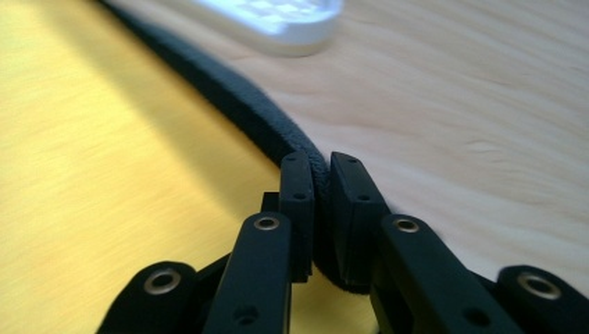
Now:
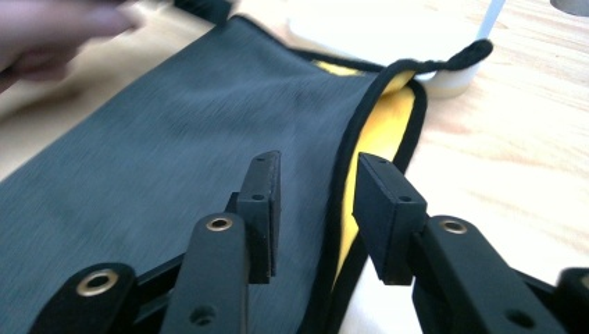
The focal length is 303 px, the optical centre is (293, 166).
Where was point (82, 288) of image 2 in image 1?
on the gripper
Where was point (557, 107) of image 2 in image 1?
[409, 70]
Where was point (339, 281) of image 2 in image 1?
moved
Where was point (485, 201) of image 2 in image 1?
hidden
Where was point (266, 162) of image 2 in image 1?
on the gripper
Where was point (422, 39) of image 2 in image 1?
out of view
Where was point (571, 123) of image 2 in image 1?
[417, 85]
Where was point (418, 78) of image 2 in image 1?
[264, 31]
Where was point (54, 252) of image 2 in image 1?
out of view
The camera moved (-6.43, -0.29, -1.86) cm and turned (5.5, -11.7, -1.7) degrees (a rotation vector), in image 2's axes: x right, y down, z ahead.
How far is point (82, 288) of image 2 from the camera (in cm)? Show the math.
Match in image 1: it moves with the camera, so can't triangulate
Depth: about 5.4 cm
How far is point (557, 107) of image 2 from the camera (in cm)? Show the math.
Match in image 1: (409, 70)
Lens distortion: small
Corrected for the turn = (409, 70) rotated by (-5.5, 11.7, 1.7) degrees = (485, 97)
Shift in x = 485 - 557 = -72 px
Pixels from centre = 485 - 293 = 192 px
Depth = (focal length * move right - pixels from centre * move ahead) / shift = (303 * (-6.43) - 192 * (-1.86)) / (-72) = (-1948.29 - (-357.12)) / (-72) = -1591.17 / (-72) = 22.1 cm
